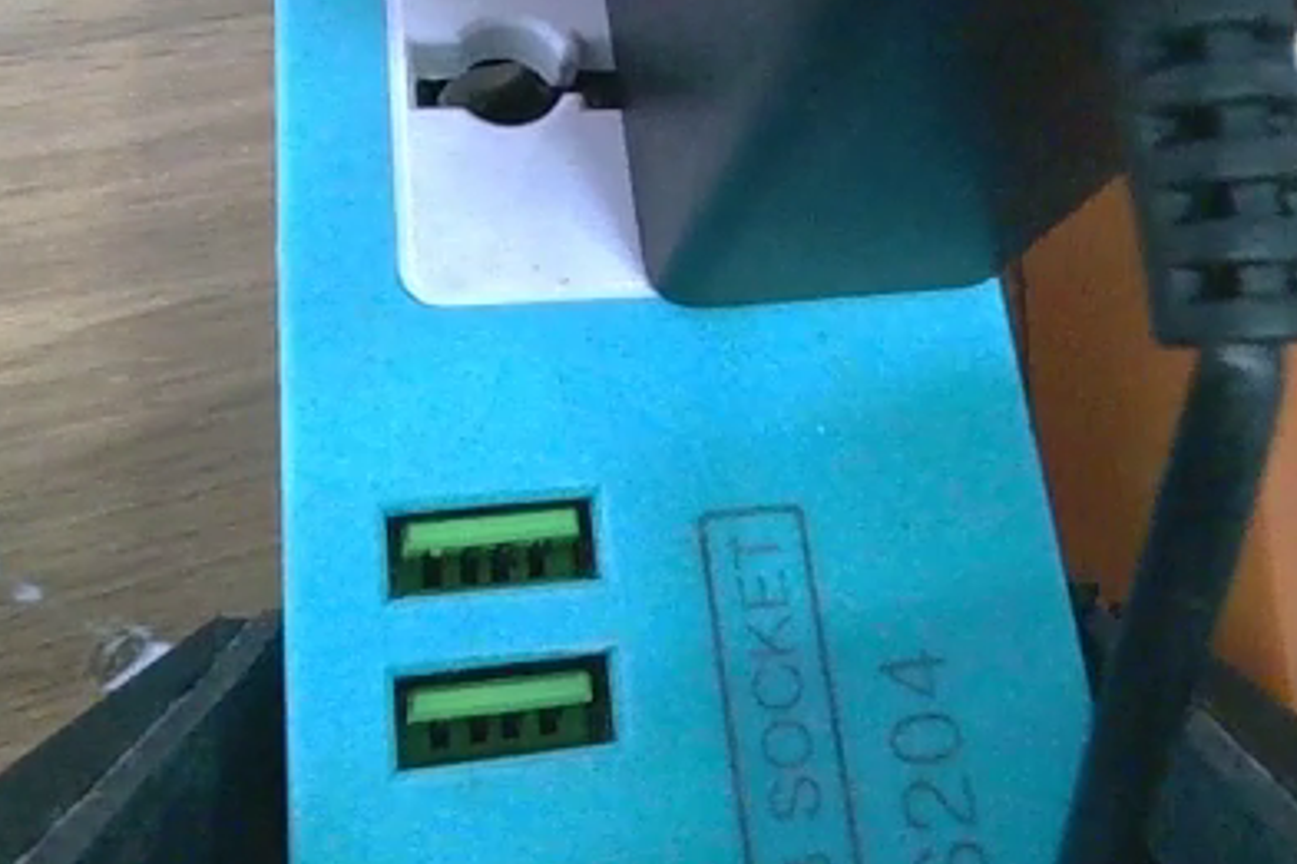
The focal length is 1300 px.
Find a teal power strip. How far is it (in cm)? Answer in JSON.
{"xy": [689, 673], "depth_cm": 7.6}
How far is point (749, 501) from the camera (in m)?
0.080
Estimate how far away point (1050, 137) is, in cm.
6.5
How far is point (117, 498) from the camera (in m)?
0.102
